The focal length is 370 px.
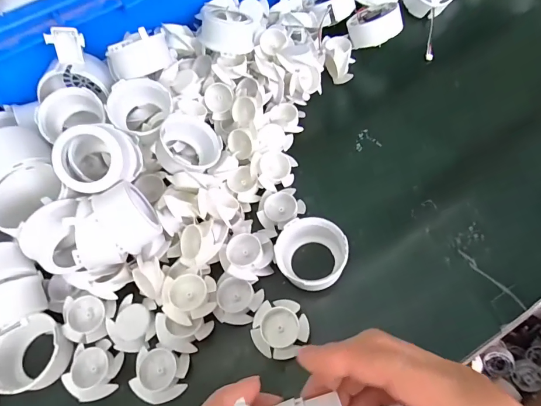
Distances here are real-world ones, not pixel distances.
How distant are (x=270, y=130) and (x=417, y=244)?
0.537 ft

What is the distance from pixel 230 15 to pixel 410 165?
217mm

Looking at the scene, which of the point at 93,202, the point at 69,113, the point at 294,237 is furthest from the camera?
the point at 69,113

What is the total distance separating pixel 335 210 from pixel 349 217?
1.3 centimetres

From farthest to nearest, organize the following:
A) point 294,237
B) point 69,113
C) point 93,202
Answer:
1. point 69,113
2. point 294,237
3. point 93,202

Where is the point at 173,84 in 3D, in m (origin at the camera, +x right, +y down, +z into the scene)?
(-0.095, -0.116, 0.358)

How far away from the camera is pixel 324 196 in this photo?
0.329m

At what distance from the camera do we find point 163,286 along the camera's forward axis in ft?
0.902

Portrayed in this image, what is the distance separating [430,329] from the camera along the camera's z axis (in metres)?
0.268

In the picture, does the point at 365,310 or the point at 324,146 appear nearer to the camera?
the point at 365,310

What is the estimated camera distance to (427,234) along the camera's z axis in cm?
29.5

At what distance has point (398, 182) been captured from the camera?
1.057ft

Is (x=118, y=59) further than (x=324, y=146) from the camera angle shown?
No

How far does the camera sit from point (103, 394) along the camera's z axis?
0.260 meters

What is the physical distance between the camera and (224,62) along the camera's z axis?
35.1 centimetres

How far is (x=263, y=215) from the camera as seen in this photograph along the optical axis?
0.312 metres

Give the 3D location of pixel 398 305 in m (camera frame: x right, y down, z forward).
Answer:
(0.097, 0.078, 0.279)

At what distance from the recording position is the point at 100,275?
288mm

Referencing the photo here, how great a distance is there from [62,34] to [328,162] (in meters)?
0.255

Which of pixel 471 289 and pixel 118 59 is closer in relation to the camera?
pixel 471 289

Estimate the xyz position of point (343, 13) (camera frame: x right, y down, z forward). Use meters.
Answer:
(0.081, -0.210, 0.405)

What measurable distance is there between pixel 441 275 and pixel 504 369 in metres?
0.623

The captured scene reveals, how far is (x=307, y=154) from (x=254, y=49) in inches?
4.70
